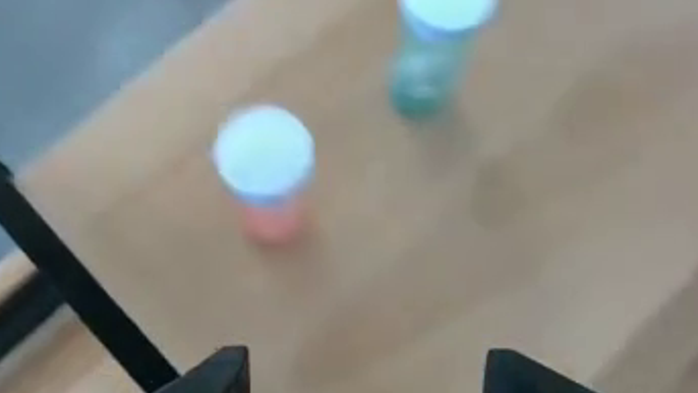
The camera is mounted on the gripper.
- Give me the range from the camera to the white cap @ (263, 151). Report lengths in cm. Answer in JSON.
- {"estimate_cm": 18.0}
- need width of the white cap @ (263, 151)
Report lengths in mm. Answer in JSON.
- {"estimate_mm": 27}
